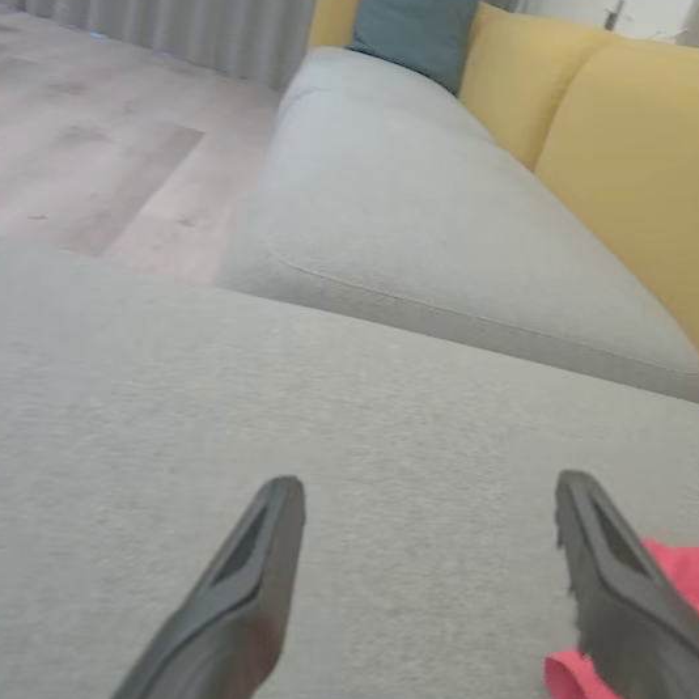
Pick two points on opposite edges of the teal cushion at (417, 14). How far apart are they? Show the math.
Physical size: about 42.3 cm
Edges: (360, 2), (469, 26)
Size in the image = sqrt((469 - 360)^2 + (26 - 2)^2) = 112 px
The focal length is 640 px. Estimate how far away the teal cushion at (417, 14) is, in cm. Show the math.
Distance = focal length * physical size / size in the image = 640 * 42.3 / 112 = 241.7 cm
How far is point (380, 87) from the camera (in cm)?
169.9
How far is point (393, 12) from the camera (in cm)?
237.1
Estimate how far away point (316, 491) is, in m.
0.275
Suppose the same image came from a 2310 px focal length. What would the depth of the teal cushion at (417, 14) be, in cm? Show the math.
Distance = focal length * physical size / size in the image = 2310 * 42.3 / 112 = 872.4 cm
